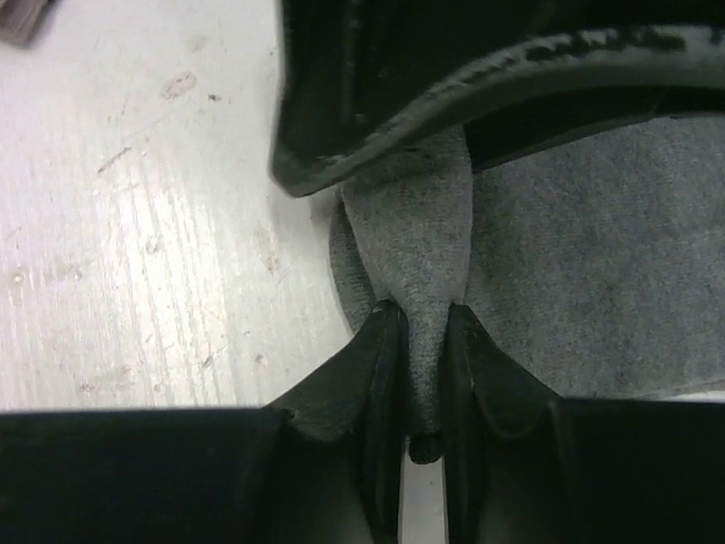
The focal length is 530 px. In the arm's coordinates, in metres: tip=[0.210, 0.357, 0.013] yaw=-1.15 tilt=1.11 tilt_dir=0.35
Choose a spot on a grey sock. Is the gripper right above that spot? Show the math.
Grey sock: at (676, 265)
Going straight down, the gripper lands at: (422, 314)
Error right in the image ~ 0.083 m
Error up in the image ~ 0.017 m
Image right, in the arm's axes = (cos(yaw), sin(yaw)) = (cos(-1.15), sin(-1.15)) = (0.408, -0.913)
Image up, in the arm's axes = (-sin(yaw), cos(yaw)) = (0.913, 0.408)
Move = error right * image right + error up * image up = 0.083 * (0.408, -0.913) + 0.017 * (0.913, 0.408) = (0.049, -0.069) m
Goal = tip + move = (0.210, 0.357) + (0.049, -0.069) = (0.259, 0.288) m
Distance to move = sqrt(0.049**2 + (-0.069)**2) = 0.085 m
Lined up (within 0.02 m)? 0.085 >= 0.02, so no
